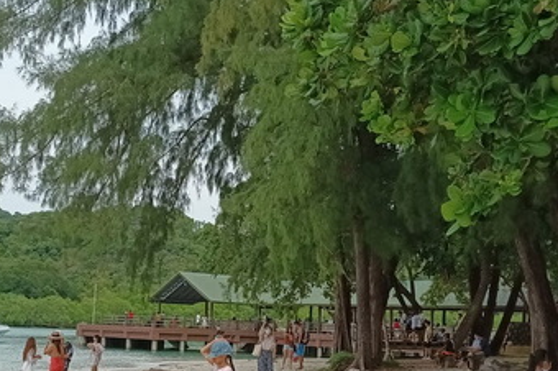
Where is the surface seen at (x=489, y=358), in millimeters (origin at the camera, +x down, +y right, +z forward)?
(4173, 5052, 22781)

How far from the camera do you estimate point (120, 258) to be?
19.2 meters

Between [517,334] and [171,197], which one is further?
[517,334]

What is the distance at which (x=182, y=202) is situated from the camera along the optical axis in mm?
19210

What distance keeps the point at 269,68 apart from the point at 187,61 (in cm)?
464

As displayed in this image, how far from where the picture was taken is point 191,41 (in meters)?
16.9

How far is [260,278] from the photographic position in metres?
21.9

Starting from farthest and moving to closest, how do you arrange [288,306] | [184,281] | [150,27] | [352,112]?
[184,281]
[288,306]
[150,27]
[352,112]

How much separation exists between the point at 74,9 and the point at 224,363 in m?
12.0

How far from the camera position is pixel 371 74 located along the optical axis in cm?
650

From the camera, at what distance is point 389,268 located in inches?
888

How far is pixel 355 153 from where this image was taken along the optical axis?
15845 millimetres

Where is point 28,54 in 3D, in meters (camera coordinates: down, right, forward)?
(-2.52, -4.85, 18.16)

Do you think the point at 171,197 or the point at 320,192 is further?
the point at 171,197

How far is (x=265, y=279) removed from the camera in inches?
867

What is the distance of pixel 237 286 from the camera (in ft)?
80.1

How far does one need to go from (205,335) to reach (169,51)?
114ft

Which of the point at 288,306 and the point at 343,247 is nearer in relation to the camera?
the point at 343,247

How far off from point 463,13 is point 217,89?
40.3 ft

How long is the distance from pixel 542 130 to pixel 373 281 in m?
13.8

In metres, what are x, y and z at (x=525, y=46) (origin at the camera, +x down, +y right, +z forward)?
(-0.75, 1.34, 5.29)

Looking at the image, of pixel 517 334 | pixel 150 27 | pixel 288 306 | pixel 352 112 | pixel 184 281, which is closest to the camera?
pixel 352 112

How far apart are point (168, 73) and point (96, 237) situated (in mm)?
3619
